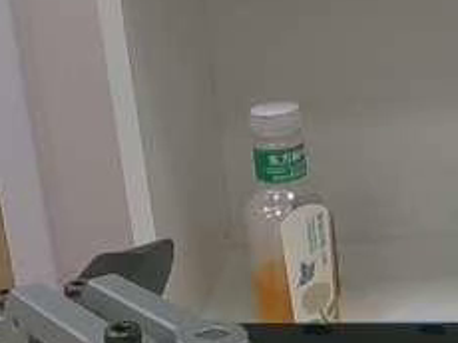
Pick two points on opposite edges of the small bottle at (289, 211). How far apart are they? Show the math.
True span ≈ 6.3 cm
Edge pixels: (245, 217), (324, 208)
Apparent span = √((324 - 245)² + (217 - 208)²) = 80 px
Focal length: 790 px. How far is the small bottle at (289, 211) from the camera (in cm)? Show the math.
Distance from the camera = focal length · true span / apparent span = 790 · 6.3 / 80 = 62.2 cm
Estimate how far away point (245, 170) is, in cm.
84.6
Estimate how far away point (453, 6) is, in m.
0.784
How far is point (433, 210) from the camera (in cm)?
83.2
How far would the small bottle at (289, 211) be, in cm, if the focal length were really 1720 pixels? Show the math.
Distance from the camera = focal length · true span / apparent span = 1720 · 6.3 / 80 = 135.4 cm
